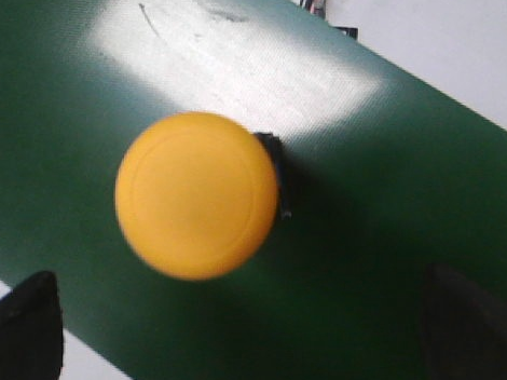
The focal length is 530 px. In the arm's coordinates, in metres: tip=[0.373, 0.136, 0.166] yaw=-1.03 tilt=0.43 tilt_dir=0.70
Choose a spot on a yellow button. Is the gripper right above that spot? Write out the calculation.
Yellow button: pixel (196, 187)
Spot straight below the gripper: (266, 266)
Offset right in the picture ≈ -0.010 m
Offset up in the picture ≈ 0.027 m
Picture right, in the arm's axes = (cos(yaw), sin(yaw)) = (cos(-1.03), sin(-1.03)) = (0.515, -0.857)
Picture up, in the arm's axes = (-sin(yaw), cos(yaw)) = (0.857, 0.515)
Move = offset right × picture right + offset up × picture up = -0.010 × (0.515, -0.857) + 0.027 × (0.857, 0.515) = (0.018, 0.022) m
Target = tip + move = (0.373, 0.136) + (0.018, 0.022) = (0.391, 0.158) m
Length of the move = √(0.018² + 0.022²) = 0.028 m
Lined up (within 0.02 m)? 0.028 ≥ 0.02, so no
